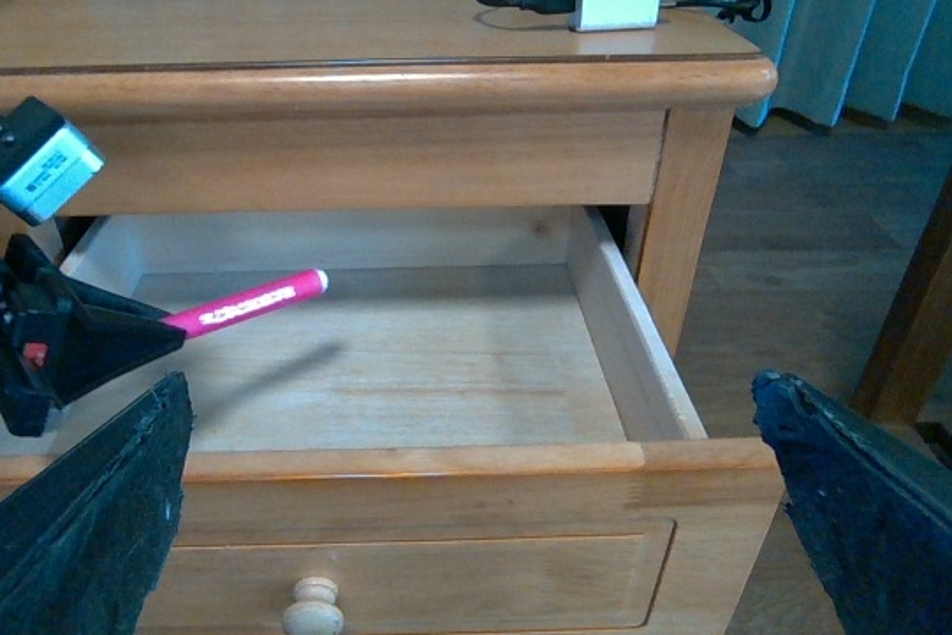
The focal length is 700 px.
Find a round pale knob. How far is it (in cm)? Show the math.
Pixel: (312, 620)
Edges: (285, 611), (340, 611)
Size in pixels = 340 − 285 = 55 px
Actual size ≈ 2.2 cm
Depth = focal length × actual size / size in pixels = 700 × 2.2 / 55 = 28.0 cm
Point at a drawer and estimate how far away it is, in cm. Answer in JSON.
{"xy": [571, 489], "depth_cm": 25.9}
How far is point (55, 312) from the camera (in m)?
0.286
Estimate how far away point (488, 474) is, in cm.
25.4
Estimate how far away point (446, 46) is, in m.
0.389
